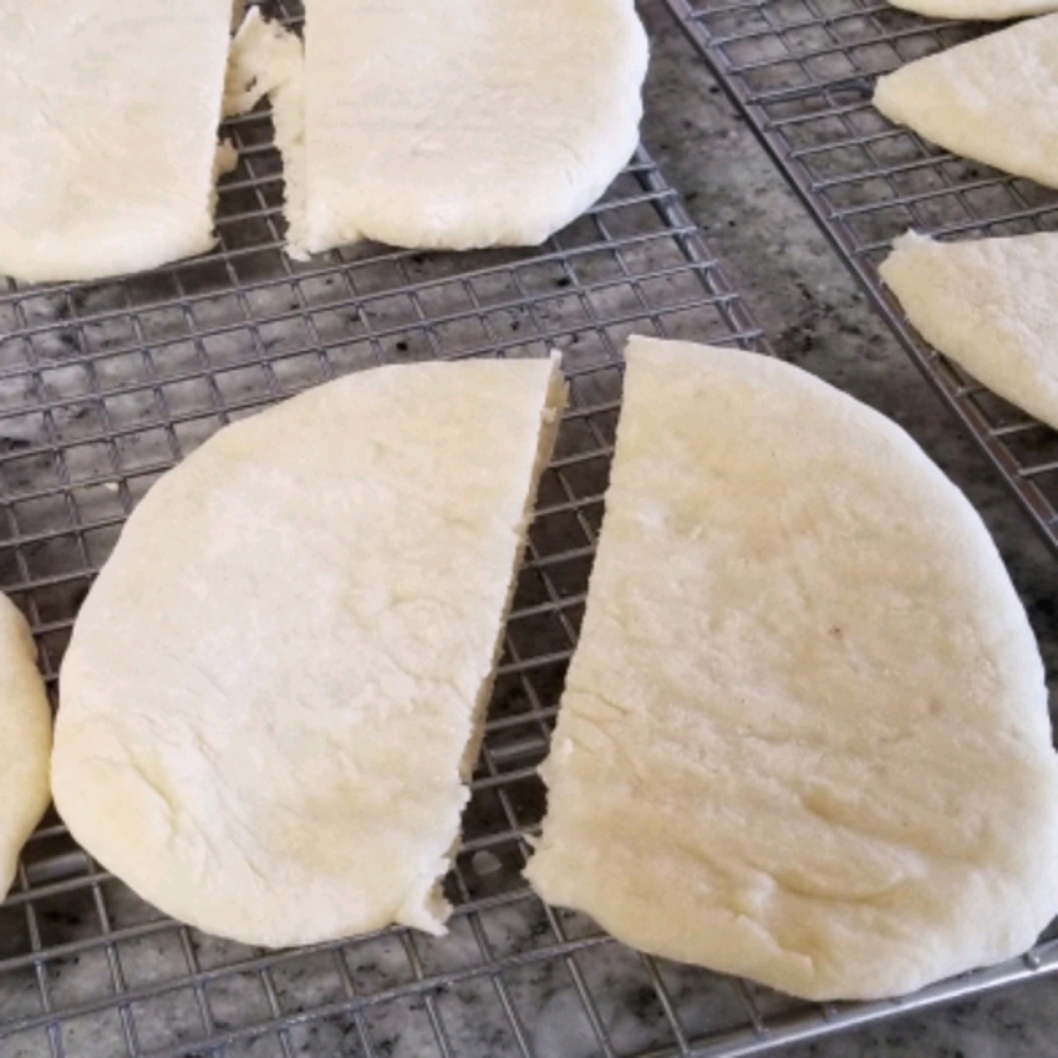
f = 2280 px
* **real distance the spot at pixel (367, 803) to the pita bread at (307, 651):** 4.2 cm
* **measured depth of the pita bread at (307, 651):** 51.8 cm
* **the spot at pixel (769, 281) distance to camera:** 64.1 cm
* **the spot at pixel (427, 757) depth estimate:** 50.2 cm
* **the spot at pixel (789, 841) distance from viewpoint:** 48.2 cm
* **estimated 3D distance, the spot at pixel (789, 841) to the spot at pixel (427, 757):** 8.1 cm
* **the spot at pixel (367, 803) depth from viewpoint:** 49.5 cm
